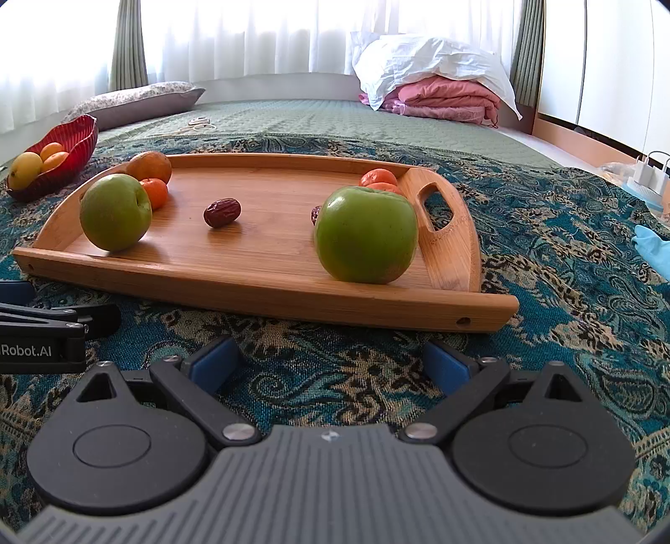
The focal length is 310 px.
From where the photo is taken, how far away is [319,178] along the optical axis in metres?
0.337

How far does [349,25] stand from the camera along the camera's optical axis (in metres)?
1.232

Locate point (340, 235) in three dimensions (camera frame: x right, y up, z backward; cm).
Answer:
(0.5, 1.5, -15.7)

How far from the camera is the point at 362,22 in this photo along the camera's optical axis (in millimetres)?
1224

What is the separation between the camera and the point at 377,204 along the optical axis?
6.05 inches

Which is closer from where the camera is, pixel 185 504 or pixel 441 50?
pixel 185 504

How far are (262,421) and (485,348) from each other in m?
0.119

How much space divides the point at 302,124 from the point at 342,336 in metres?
0.701

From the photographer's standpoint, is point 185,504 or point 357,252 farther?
point 357,252

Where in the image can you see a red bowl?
(73, 137)

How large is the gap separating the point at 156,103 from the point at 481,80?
4.564 feet

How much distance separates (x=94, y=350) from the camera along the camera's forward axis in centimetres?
13.1

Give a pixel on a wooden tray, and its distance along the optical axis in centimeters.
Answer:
(260,288), 15.2 centimeters

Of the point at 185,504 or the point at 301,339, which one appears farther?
the point at 301,339

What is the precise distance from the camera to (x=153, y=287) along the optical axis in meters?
0.160

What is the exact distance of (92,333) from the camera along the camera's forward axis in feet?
0.421

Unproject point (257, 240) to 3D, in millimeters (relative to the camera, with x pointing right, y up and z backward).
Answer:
(-53, 19, -222)

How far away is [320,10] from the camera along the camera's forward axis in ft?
3.889

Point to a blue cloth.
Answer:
[653,247]

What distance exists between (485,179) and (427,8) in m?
1.449
